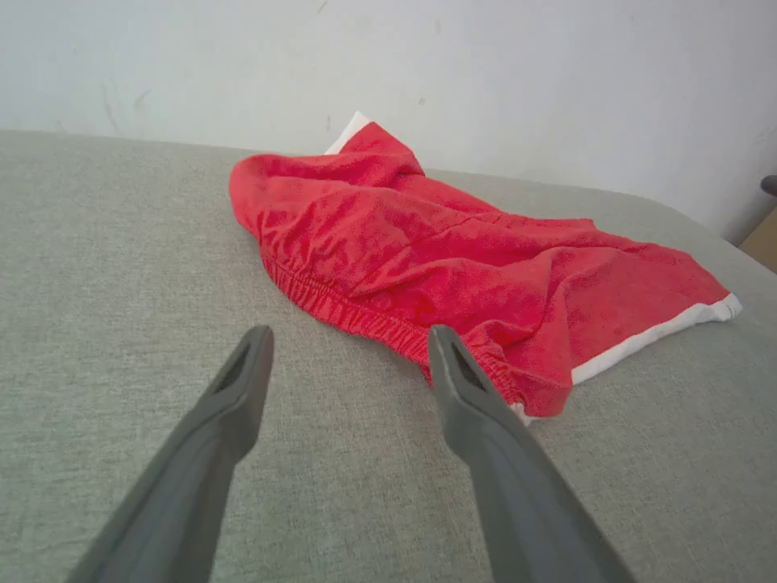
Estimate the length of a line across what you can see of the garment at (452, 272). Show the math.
Physical span ≈ 26.5 cm
Edges: (230, 179), (636, 350)
Span in pixels = √((636 − 230)² + (350 − 179)²) = 441 px
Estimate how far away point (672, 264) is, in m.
0.326
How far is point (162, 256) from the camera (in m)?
0.219
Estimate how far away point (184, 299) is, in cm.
19.8
